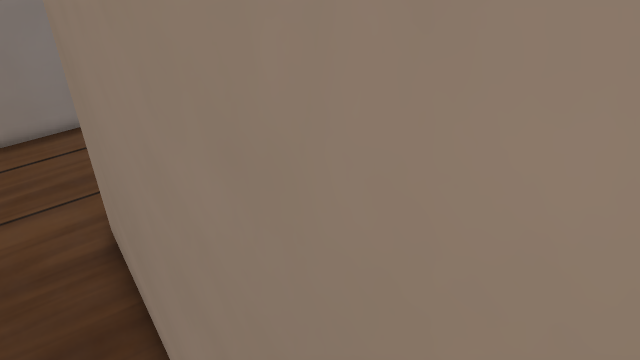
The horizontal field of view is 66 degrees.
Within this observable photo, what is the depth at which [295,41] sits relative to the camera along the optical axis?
119 millimetres

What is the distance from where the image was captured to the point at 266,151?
15.7 cm

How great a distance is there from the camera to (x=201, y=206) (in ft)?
0.835

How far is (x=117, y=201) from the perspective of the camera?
2.033 ft

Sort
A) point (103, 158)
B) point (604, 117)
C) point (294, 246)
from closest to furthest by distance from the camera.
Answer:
point (604, 117)
point (294, 246)
point (103, 158)

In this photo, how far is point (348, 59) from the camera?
10.3 centimetres

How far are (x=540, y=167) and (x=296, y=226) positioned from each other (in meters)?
0.095

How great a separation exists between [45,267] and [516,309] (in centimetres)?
89.7

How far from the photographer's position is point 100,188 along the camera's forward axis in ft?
2.566

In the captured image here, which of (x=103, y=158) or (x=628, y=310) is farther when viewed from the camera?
(x=103, y=158)

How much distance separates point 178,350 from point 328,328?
0.492 m

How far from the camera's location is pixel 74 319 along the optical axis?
2.528 ft

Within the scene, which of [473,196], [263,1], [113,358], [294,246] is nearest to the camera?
[473,196]

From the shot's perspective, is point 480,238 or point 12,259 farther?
point 12,259

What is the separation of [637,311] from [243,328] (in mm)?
225

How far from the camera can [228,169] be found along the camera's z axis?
0.643 feet

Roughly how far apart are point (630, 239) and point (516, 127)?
0.021m

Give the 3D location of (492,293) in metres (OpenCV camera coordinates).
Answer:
(0.031, 0.020, 0.089)

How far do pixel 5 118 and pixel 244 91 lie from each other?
0.998m

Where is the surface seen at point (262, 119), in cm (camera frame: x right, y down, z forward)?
(-1.8, -1.8, 15.1)

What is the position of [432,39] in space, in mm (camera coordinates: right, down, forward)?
(18, -23, 81)

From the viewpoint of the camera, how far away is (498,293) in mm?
88

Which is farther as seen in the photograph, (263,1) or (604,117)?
(263,1)
